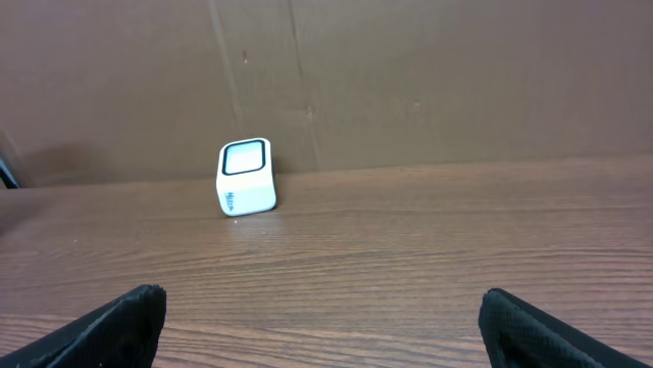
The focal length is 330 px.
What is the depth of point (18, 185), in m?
0.893
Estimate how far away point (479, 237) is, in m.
0.412
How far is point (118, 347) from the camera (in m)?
0.076
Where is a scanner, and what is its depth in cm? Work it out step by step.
Location: (247, 178)
Opposite edges: (216, 180), (274, 173)
Apparent span = sqrt((274 - 216)**2 + (180 - 173)**2) = 58 px
Real span ~ 9.5 cm
Distance from the camera = focal length * real span / apparent span = 330 * 9.5 / 58 = 54.1 cm
